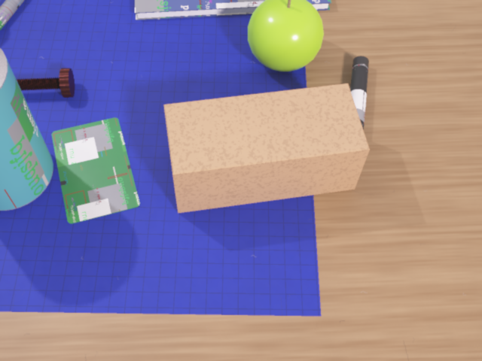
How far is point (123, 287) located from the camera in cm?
41.8

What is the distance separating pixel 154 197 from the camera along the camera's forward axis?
455 millimetres

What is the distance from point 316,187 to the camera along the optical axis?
0.449m

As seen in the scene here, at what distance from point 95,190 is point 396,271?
23.0cm

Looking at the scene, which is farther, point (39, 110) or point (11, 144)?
point (39, 110)

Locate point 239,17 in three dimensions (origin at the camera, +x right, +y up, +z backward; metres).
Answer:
(-0.001, 0.150, -0.552)

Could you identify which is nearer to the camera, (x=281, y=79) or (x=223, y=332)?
(x=223, y=332)

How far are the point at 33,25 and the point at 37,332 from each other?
283 millimetres

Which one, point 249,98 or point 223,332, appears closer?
point 223,332

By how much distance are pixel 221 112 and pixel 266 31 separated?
9.4 cm

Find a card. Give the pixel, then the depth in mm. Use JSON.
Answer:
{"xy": [94, 170], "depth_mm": 465}

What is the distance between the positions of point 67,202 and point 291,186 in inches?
6.61

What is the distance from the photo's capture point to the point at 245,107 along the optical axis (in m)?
0.429

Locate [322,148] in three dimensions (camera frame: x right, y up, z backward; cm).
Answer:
(5.6, 2.2, -41.3)

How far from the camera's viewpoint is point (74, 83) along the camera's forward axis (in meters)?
0.503

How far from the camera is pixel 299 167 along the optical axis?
0.419 m

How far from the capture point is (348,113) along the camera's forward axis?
42.8 centimetres

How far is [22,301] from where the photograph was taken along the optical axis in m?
0.411
